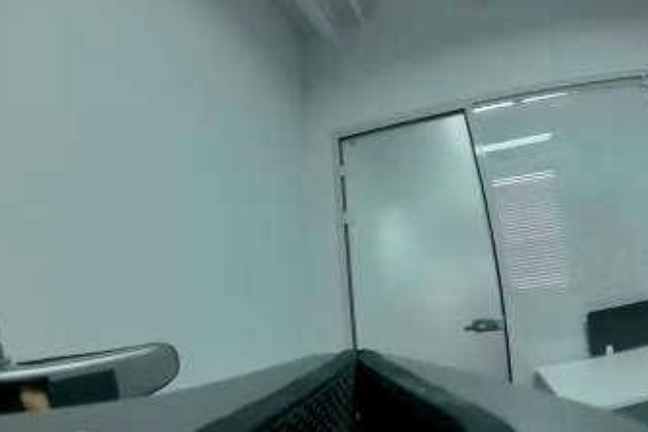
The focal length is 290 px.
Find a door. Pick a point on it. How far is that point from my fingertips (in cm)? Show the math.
Where the fingertips would meet: pixel (343, 340), depth ≈ 10.7 cm
Door: pixel (422, 252), depth ≈ 171.2 cm
Forward = object depth - fingertip depth = 171.2 - 10.7 = 160.5 cm
Right of the fingertips ≈ 37.0 cm
Down from the fingertips ≈ 24.3 cm
Total distance = √(forward² + right² + down²) = √(160.5² + 37.0² + 24.3²) = 166.5 cm
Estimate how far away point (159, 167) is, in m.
1.044
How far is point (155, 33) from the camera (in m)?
1.050
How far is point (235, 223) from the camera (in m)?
1.403
